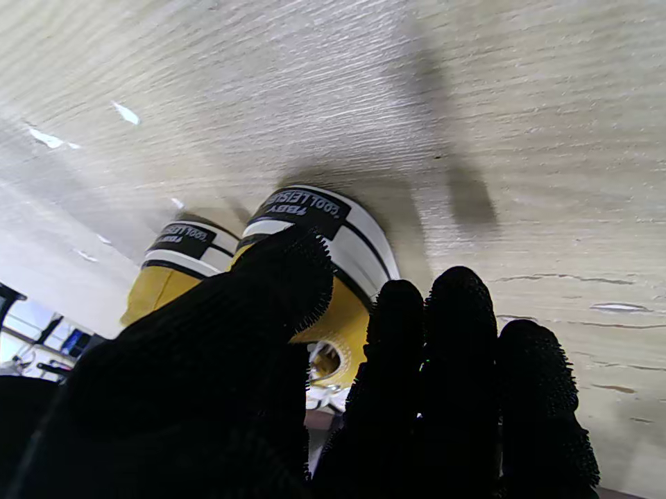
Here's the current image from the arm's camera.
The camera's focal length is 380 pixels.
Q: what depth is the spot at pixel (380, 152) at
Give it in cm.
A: 13.4
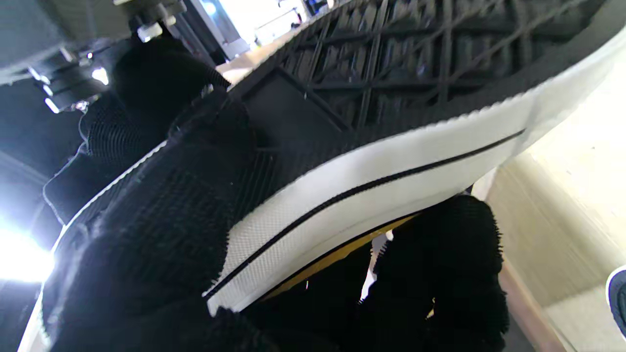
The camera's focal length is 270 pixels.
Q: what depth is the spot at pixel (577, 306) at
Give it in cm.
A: 28.1
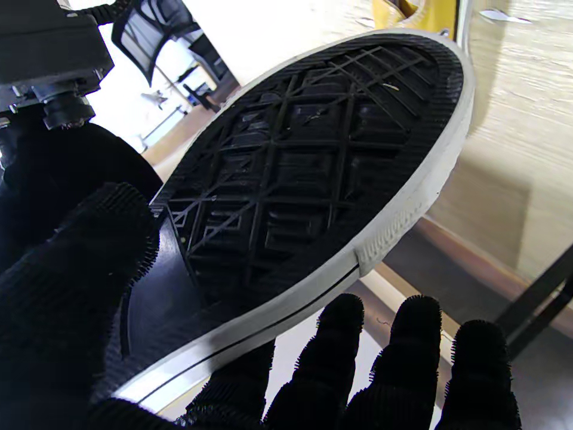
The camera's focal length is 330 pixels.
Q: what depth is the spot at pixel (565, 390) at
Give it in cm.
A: 37.6
